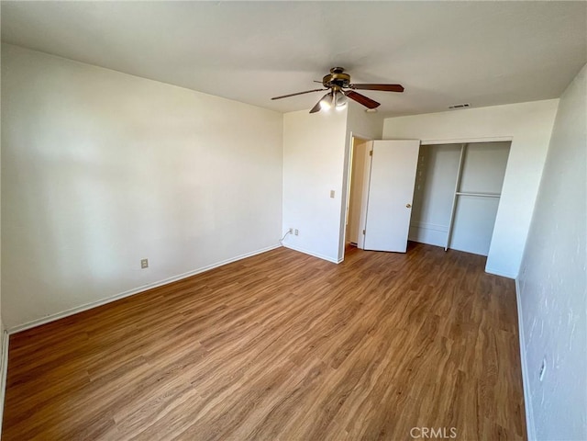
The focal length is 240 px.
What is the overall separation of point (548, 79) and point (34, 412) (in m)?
5.06

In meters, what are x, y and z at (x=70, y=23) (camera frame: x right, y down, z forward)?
(-1.53, -1.34, 1.62)

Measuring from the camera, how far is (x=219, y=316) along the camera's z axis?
2521 millimetres

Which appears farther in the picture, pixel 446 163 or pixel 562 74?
pixel 446 163

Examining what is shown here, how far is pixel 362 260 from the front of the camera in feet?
13.4

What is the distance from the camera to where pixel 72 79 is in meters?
2.20

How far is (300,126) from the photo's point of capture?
4023 mm

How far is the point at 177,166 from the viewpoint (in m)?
3.01

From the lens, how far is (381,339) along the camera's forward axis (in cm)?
223

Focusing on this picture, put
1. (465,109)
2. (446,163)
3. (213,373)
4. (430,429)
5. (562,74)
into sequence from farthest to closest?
(446,163)
(465,109)
(562,74)
(213,373)
(430,429)

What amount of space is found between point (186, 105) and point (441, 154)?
15.1 ft

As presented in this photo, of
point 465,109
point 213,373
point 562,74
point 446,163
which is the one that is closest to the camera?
point 213,373

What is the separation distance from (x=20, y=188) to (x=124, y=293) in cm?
140

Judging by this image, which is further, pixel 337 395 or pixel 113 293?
pixel 113 293

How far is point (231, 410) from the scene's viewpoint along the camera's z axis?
5.13 feet

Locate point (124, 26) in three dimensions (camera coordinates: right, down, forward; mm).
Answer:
(-1170, -1342, 1641)

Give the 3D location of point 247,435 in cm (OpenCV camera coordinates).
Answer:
(-28, 128, 142)

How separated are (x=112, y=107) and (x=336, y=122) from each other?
276 cm

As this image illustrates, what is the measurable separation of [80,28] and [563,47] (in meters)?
3.54

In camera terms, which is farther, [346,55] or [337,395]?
[346,55]

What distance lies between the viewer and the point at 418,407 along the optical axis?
160cm

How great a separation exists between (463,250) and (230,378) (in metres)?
4.74

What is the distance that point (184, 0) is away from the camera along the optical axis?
137 centimetres
